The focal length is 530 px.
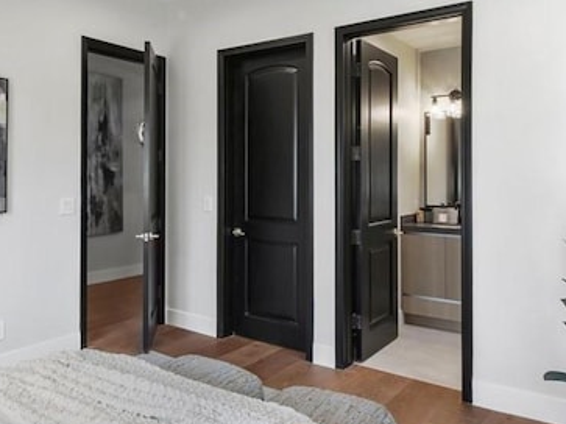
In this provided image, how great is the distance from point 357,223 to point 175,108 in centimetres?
192

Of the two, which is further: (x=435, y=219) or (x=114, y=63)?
(x=114, y=63)

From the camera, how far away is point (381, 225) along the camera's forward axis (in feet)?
14.0

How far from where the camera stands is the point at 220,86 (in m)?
4.31

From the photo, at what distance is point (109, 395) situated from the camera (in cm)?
178

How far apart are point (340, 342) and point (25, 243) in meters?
2.30

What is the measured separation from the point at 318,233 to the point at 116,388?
2311 mm

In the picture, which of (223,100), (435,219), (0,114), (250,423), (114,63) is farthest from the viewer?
(114,63)

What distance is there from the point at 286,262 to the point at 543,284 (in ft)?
5.82

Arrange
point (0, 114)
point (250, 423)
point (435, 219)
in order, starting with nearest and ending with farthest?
1. point (250, 423)
2. point (0, 114)
3. point (435, 219)

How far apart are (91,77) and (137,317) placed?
9.90ft

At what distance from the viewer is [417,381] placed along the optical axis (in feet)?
12.2

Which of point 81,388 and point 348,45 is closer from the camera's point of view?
point 81,388

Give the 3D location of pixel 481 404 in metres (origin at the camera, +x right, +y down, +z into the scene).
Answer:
(1.13, 1.11, 3.35)

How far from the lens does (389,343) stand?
14.7ft

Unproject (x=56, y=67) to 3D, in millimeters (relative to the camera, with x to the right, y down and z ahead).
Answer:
(-1654, -1053, 3676)

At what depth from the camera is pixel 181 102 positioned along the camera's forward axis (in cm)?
456

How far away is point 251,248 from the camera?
14.6ft

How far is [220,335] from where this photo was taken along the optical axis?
175 inches

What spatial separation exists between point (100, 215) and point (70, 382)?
4862 mm

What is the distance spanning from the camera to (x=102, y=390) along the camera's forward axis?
71.2 inches

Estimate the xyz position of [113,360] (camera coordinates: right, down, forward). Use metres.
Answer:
(-0.69, 0.60, 2.14)
